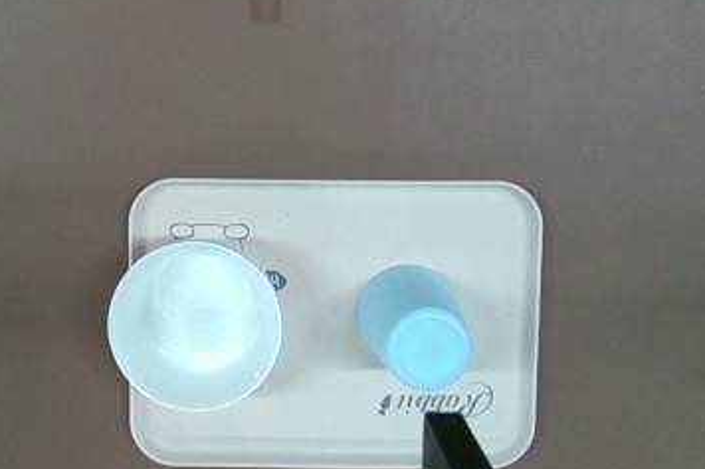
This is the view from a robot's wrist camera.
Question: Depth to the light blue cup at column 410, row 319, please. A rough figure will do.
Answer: Close to 20 inches.

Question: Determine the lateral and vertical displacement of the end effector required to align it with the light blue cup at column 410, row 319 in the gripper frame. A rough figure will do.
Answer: It's 5 inches to the right and 3 inches down in the gripper's frame.

